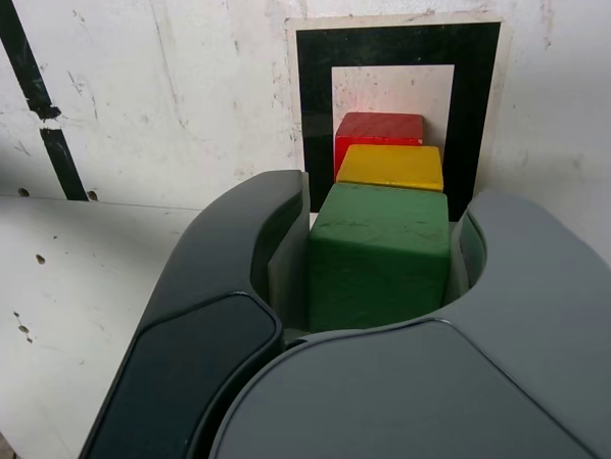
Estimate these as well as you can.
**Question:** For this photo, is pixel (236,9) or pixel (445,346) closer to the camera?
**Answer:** pixel (445,346)

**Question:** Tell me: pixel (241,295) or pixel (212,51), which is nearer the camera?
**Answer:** pixel (241,295)

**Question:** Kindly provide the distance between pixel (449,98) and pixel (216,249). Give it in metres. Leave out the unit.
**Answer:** 0.163

